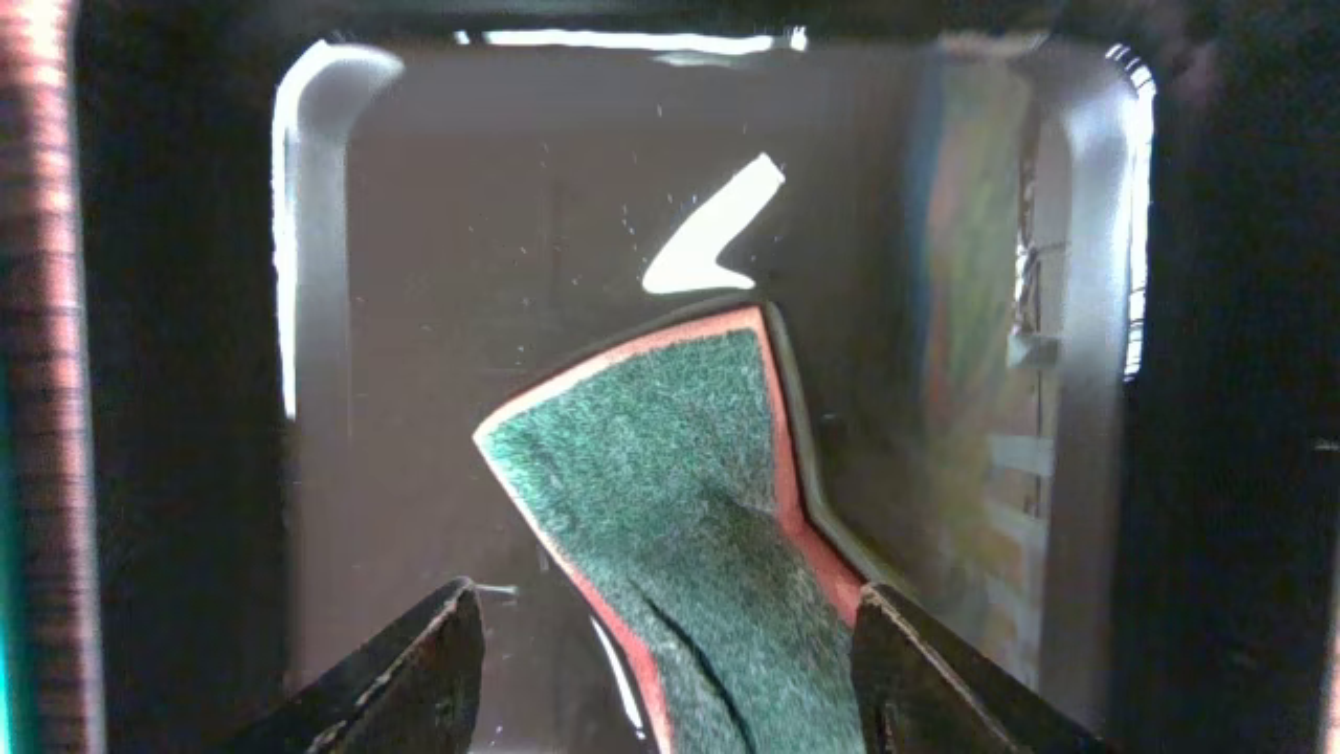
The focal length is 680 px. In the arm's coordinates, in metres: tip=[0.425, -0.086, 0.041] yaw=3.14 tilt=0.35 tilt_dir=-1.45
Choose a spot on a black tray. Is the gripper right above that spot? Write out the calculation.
Black tray: pixel (482, 250)
Spot straight below the gripper: (669, 564)
Offset right in the image: about -0.039 m
Offset up in the image: about 0.056 m
Image right, in the arm's axes = (cos(yaw), sin(yaw)) = (cos(3.14), sin(3.14)) = (-1.000, 0.002)
Image up, in the arm's axes = (-sin(yaw), cos(yaw)) = (-0.002, -1.000)
Move = offset right * image right + offset up * image up = -0.039 * (-1.000, 0.002) + 0.056 * (-0.002, -1.000) = (0.039, -0.056) m
Target = tip + move = (0.425, -0.086) + (0.039, -0.056) = (0.464, -0.142) m
Distance to move = sqrt(0.039^2 + (-0.056)^2) = 0.068 m
Lined up (within 0.02 m)? 0.068 >= 0.02, so no
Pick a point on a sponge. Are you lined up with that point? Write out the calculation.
Sponge: pixel (668, 453)
Spot straight below the gripper: (669, 564)
Offset right in the image: about 0.000 m
Offset up in the image: about 0.019 m
Image right, in the arm's axes = (cos(yaw), sin(yaw)) = (cos(3.14), sin(3.14)) = (-1.000, 0.002)
Image up, in the arm's axes = (-sin(yaw), cos(yaw)) = (-0.002, -1.000)
Move = offset right * image right + offset up * image up = 0.000 * (-1.000, 0.002) + 0.019 * (-0.002, -1.000) = (0.000, -0.019) m
Target = tip + move = (0.425, -0.086) + (0.000, -0.019) = (0.425, -0.105) m
Distance to move = sqrt(0.000^2 + (-0.019)^2) = 0.019 m
Lined up (within 0.02 m)? 0.019 < 0.02, so yes
